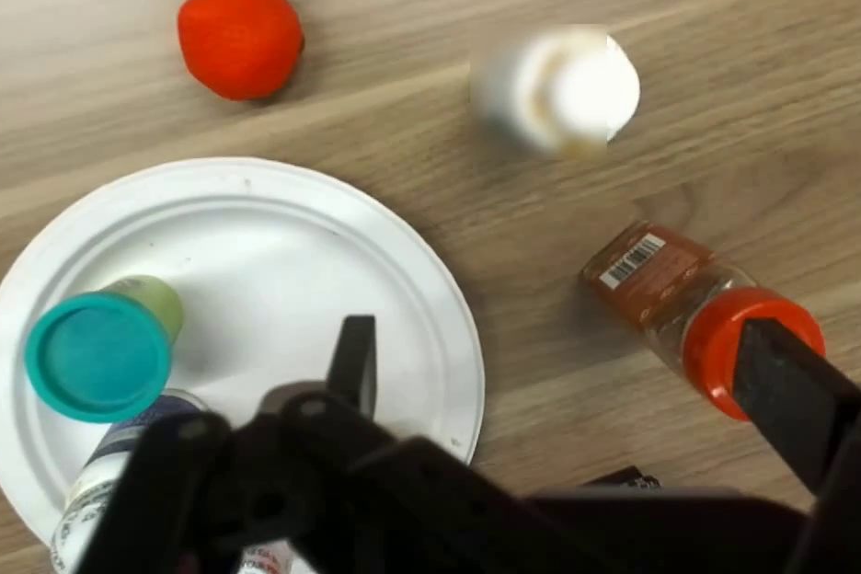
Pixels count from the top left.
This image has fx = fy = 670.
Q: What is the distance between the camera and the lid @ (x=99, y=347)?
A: Roughly 256 mm.
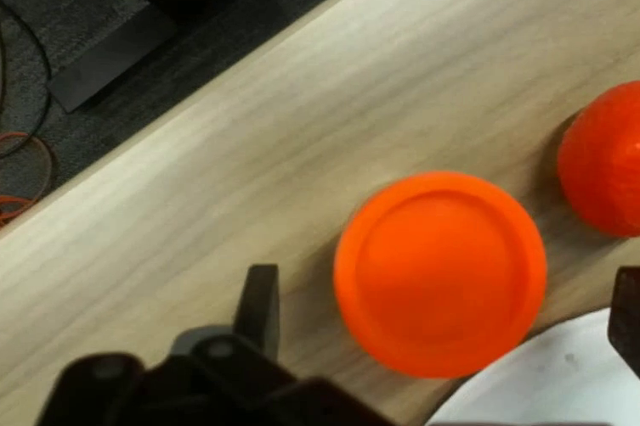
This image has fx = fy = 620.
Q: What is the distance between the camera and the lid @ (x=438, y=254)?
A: Roughly 152 mm.
